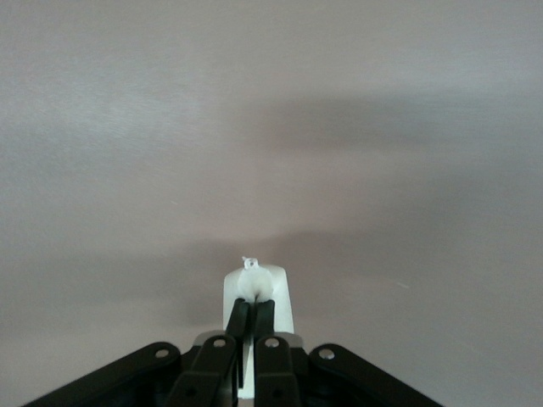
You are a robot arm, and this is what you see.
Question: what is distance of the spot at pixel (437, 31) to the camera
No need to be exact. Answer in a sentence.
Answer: The distance between the lens and the spot at pixel (437, 31) is 196 millimetres.

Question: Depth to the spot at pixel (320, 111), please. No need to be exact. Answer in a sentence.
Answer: From the viewpoint of this photo, the spot at pixel (320, 111) is 205 millimetres away.

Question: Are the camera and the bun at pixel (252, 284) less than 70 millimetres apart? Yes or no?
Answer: no

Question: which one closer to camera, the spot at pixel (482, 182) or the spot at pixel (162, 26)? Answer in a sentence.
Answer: Of the spot at pixel (482, 182) and the spot at pixel (162, 26), nearest the camera position is the spot at pixel (162, 26).

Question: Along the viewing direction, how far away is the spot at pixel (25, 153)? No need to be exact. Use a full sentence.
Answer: The distance between the camera and the spot at pixel (25, 153) comes out to 203 millimetres.

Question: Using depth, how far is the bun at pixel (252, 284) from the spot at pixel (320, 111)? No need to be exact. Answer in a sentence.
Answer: The segment joining the bun at pixel (252, 284) and the spot at pixel (320, 111) has a length of 114 millimetres.

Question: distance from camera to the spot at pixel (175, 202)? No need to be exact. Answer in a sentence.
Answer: The z-distance from the camera to the spot at pixel (175, 202) is 216 millimetres.

